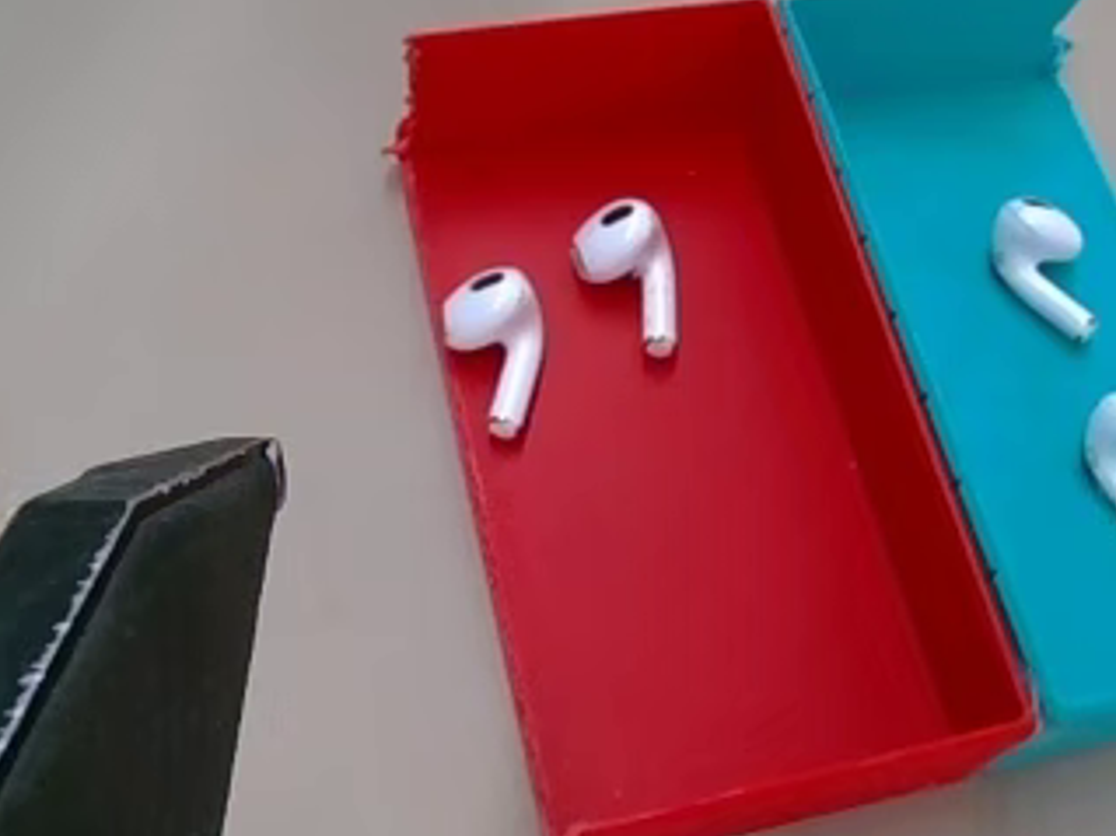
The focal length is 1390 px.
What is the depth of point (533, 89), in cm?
27.7
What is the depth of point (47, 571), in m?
0.071
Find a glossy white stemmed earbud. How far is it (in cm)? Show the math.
Position in the image: (488, 309)
Edge pixels: (472, 280), (530, 396)
Size in the image = sqrt((530 - 472)^2 + (396 - 280)^2) = 130 px
Real size: about 2.4 cm
Depth = focal length * real size / size in the image = 1390 * 2.4 / 130 = 25.7 cm
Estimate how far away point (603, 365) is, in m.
0.265
